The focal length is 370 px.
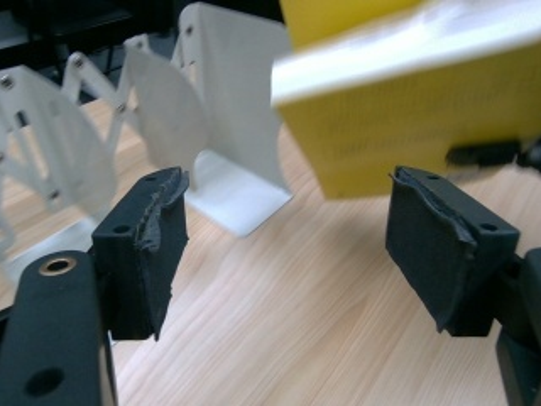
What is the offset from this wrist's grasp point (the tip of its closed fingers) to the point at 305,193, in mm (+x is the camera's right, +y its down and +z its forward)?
(36, -6, 306)

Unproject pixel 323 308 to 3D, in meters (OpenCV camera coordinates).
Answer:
(0.044, 0.088, 0.307)

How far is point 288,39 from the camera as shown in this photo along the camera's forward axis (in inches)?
12.62

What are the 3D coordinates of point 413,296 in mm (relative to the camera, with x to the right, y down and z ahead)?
(124, 82, 321)

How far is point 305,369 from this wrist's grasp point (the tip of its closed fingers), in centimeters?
20.6

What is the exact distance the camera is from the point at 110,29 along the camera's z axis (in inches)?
63.30

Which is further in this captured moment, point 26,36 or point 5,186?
point 26,36

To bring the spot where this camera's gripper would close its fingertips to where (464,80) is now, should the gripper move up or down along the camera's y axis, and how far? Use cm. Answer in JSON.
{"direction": "up", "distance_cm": 5.9}

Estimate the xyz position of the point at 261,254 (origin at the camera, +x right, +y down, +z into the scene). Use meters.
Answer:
(-0.009, 0.049, 0.346)

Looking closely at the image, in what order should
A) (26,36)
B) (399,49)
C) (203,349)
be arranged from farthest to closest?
(26,36) > (203,349) > (399,49)

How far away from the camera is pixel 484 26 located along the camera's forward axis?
0.577 feet

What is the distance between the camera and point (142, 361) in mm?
265

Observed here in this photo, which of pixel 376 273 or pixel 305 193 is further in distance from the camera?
pixel 305 193

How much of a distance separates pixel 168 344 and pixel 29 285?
23.3 centimetres

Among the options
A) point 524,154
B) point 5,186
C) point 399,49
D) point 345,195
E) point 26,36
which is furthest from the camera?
point 26,36

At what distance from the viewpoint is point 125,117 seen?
35.9 cm

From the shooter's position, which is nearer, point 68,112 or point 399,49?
point 399,49

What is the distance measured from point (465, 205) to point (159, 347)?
0.831 ft

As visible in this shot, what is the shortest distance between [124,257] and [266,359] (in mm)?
227

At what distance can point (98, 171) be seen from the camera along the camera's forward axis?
31.2cm

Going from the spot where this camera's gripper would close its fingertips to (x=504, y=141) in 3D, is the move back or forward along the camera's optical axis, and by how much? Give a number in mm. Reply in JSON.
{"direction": "forward", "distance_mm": 131}

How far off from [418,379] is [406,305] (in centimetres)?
6.3

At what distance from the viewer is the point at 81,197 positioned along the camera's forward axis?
331 millimetres

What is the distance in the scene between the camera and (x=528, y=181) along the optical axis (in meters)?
0.452

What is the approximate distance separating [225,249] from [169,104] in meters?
0.145

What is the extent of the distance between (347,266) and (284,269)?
0.193ft

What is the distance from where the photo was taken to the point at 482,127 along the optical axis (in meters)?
0.226
